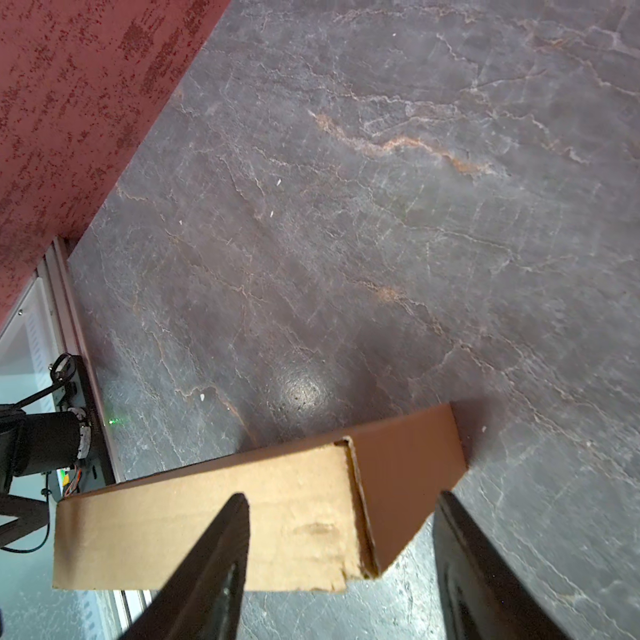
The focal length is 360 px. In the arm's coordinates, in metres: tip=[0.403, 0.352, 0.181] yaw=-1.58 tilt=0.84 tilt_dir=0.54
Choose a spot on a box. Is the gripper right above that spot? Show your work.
Box: pixel (300, 532)
Going straight down, the gripper lands at: (387, 484)
Offset right in the image ≈ -0.026 m
Offset up in the image ≈ -0.013 m
Image right, in the arm's axes = (cos(yaw), sin(yaw)) = (cos(-1.58), sin(-1.58)) = (-0.009, -1.000)
Image up, in the arm's axes = (-sin(yaw), cos(yaw)) = (1.000, -0.009)
Move = offset right × image right + offset up × image up = -0.026 × (-0.009, -1.000) + (-0.013) × (1.000, -0.009) = (-0.013, 0.026) m
Goal = tip + move = (0.403, 0.352) + (-0.013, 0.026) = (0.390, 0.378) m
Length of the move = √((-0.013)² + 0.026²) = 0.029 m
Lined up (within 0.02 m)? 0.029 ≥ 0.02, so no
